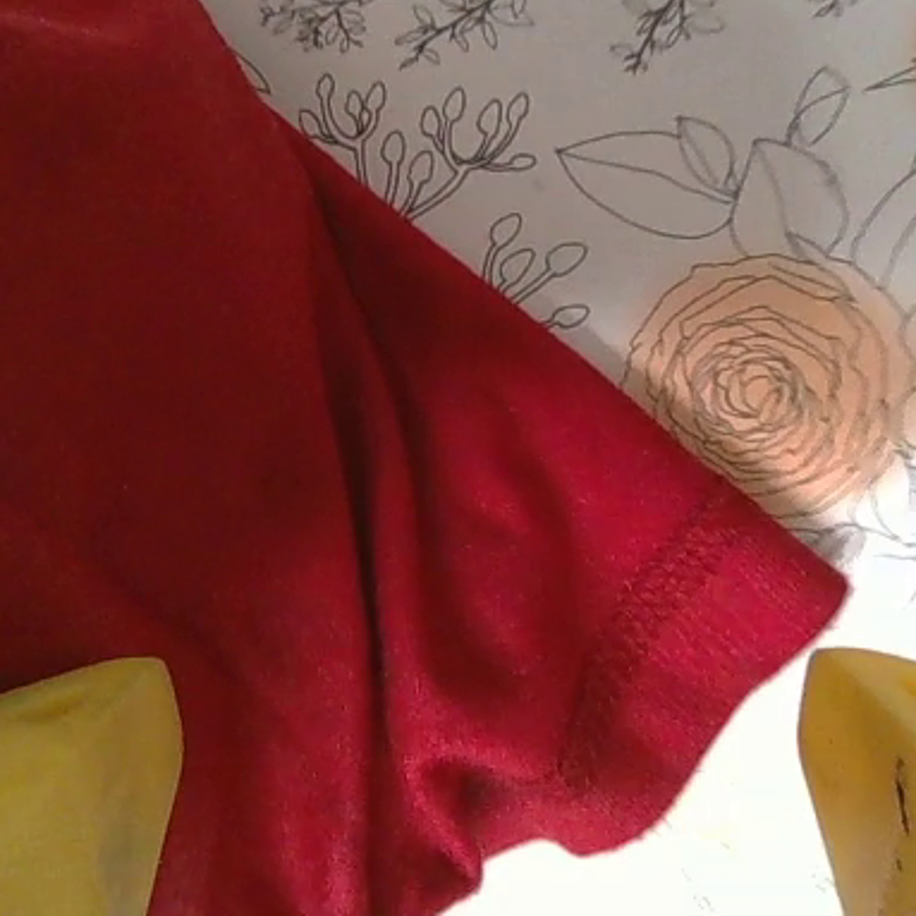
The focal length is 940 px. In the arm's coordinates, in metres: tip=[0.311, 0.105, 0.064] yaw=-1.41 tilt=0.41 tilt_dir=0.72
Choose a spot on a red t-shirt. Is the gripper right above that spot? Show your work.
Red t-shirt: at (84, 376)
Spot straight below the gripper: (549, 567)
Offset right in the image ≈ -0.042 m
Offset up in the image ≈ 0.032 m
Image right, in the arm's axes = (cos(yaw), sin(yaw)) = (cos(-1.41), sin(-1.41)) = (0.160, -0.987)
Image up, in the arm's axes = (-sin(yaw), cos(yaw)) = (0.987, 0.160)
Move = offset right × image right + offset up × image up = -0.042 × (0.160, -0.987) + 0.032 × (0.987, 0.160) = (0.025, 0.047) m
New position = tip + move = (0.311, 0.105) + (0.025, 0.047) = (0.336, 0.152) m
Distance to move = √(0.025² + 0.047²) = 0.053 m
Lined up (within 0.02 m)? 0.053 ≥ 0.02, so no
